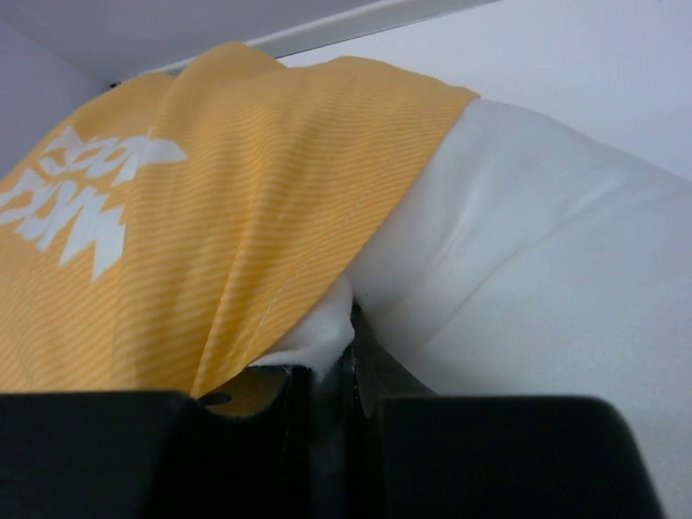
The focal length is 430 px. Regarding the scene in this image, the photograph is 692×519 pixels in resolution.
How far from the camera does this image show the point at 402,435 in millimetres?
31

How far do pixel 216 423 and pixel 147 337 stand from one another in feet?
0.256

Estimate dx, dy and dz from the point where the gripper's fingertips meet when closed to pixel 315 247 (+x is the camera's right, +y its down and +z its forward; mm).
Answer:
(-3, -22, -33)

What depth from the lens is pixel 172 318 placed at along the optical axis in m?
0.106

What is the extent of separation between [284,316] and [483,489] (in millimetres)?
78

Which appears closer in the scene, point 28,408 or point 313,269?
point 28,408

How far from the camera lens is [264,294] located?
4.31 inches

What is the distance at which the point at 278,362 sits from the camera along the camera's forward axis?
9.4 centimetres

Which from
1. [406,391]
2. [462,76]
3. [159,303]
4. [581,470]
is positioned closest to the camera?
[581,470]

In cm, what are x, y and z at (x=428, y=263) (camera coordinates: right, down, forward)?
(2.7, 0.2, 14.1)

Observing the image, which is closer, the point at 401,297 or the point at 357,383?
the point at 357,383

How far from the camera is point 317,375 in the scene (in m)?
0.091

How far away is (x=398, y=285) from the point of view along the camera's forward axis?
0.140m

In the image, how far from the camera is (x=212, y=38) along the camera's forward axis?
47.4 cm

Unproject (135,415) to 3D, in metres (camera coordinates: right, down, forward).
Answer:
(-0.016, 0.012, 0.032)

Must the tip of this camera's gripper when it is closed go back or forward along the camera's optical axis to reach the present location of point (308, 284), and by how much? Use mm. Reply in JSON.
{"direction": "back", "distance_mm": 41}

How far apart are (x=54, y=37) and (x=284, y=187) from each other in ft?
1.864

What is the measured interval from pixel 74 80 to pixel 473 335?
0.642 meters

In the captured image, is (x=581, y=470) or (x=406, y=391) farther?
(x=406, y=391)

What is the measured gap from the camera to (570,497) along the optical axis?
0.028 meters

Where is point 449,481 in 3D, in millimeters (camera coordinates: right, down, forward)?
(7, 15, 29)

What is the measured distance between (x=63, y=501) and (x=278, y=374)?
0.193 feet

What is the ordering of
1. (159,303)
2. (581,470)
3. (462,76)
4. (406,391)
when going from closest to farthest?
(581,470) → (406,391) → (159,303) → (462,76)

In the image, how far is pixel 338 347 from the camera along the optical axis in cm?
10.2

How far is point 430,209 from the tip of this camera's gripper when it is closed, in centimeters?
4.9

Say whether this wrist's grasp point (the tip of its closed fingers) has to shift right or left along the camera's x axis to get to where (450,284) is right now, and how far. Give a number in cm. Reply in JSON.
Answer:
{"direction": "right", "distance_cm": 4.0}
